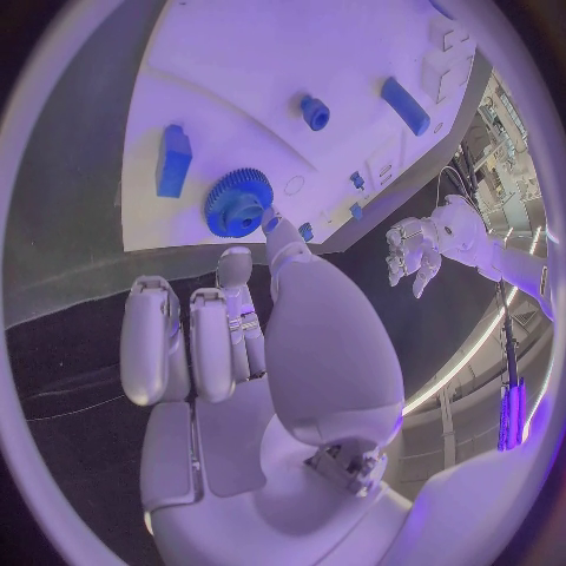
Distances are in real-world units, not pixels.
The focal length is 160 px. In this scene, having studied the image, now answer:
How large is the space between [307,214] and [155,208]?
18.8 centimetres

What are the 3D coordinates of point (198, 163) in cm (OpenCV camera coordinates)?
(-5.2, -6.3, 8.6)

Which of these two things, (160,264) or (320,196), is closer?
(160,264)

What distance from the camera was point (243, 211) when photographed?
118 millimetres

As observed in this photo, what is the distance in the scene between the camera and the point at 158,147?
62mm

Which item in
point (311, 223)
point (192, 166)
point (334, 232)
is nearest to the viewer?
point (192, 166)

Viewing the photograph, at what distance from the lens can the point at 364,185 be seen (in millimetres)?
223

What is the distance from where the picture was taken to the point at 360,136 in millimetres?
116

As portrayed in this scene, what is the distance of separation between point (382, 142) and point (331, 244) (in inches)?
12.97

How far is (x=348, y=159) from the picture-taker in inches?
5.89

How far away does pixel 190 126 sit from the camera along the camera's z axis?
6.4 centimetres

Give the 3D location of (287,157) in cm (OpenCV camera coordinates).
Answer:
(0.8, -8.4, 11.8)

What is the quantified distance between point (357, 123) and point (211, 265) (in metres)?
0.219

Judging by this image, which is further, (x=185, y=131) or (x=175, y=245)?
(x=175, y=245)

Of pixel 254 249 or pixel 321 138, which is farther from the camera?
pixel 254 249

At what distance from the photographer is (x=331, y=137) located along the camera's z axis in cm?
10.6

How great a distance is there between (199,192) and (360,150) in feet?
0.551

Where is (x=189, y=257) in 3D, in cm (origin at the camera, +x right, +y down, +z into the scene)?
(-10.4, -2.3, 17.0)

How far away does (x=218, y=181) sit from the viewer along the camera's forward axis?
10.7 cm

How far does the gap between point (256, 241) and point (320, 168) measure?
11.6cm

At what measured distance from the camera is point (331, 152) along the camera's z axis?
12.3 centimetres

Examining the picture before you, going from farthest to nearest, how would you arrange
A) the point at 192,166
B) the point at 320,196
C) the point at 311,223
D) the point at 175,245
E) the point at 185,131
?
the point at 311,223 → the point at 320,196 → the point at 175,245 → the point at 192,166 → the point at 185,131

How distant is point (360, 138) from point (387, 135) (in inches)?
2.16
